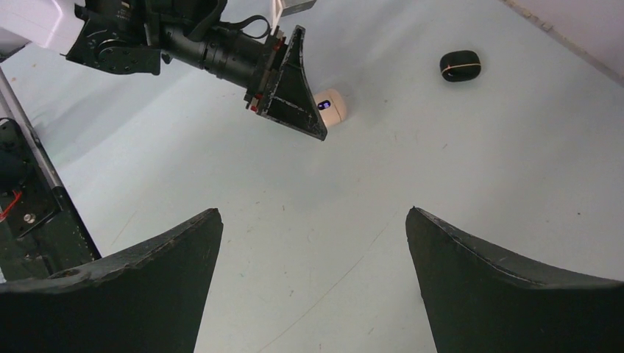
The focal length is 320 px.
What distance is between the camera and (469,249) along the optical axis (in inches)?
3.65

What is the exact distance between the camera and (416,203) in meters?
0.412

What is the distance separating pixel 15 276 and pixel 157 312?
1.726 ft

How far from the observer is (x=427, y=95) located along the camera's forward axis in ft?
1.492

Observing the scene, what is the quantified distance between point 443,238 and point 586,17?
51.5 cm

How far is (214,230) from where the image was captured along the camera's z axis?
138 mm

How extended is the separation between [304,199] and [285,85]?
159 mm

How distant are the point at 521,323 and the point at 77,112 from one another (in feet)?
2.107

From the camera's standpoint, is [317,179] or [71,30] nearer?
[71,30]

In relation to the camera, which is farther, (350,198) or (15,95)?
(15,95)

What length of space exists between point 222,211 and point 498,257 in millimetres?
396

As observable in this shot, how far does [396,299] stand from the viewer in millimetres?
381

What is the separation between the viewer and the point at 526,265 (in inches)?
3.20

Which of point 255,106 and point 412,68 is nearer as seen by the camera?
point 255,106

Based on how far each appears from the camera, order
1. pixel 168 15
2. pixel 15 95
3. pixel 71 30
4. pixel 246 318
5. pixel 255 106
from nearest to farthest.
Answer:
pixel 71 30, pixel 168 15, pixel 255 106, pixel 246 318, pixel 15 95

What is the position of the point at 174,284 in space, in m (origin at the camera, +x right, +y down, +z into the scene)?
(-0.044, 0.034, 0.099)

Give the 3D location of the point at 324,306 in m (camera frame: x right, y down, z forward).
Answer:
(0.012, 0.158, 0.389)

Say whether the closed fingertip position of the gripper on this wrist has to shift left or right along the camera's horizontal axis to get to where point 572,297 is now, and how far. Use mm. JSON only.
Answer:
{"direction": "right", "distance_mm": 45}

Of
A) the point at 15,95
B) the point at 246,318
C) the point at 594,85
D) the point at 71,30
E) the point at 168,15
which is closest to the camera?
the point at 71,30

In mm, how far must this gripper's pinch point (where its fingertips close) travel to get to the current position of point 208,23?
259

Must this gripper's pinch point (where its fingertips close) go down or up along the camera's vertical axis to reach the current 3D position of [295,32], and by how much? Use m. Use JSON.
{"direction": "up", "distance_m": 0.163}

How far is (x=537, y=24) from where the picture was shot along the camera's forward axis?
47.6 cm

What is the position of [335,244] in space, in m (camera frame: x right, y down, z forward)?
(0.026, 0.086, 0.409)

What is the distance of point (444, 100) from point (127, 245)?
1.619 ft

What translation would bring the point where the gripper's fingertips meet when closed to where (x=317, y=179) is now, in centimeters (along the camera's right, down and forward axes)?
(0.4, -1.4, 28.7)

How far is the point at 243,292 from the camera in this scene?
1.329 ft

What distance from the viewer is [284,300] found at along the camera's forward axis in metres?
0.396
